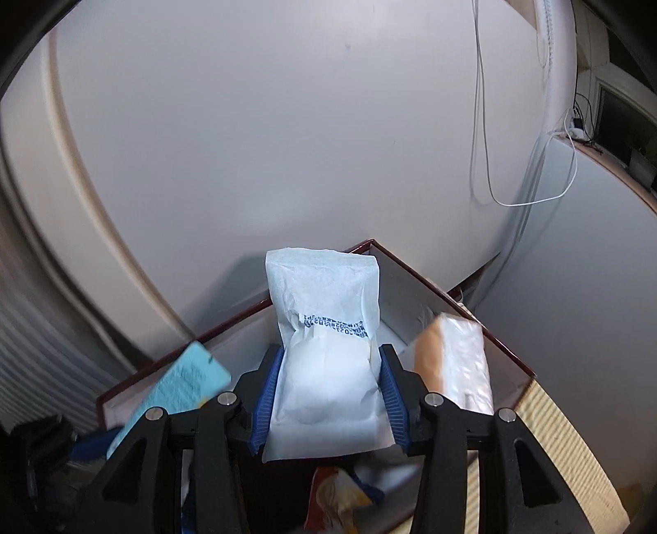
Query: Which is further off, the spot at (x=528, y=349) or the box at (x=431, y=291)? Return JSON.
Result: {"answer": "spot at (x=528, y=349)"}
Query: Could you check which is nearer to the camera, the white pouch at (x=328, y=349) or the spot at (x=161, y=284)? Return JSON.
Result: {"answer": "white pouch at (x=328, y=349)"}
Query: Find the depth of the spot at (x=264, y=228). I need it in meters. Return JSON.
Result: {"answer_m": 0.167}
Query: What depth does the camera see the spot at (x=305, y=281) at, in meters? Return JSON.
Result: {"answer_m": 0.128}
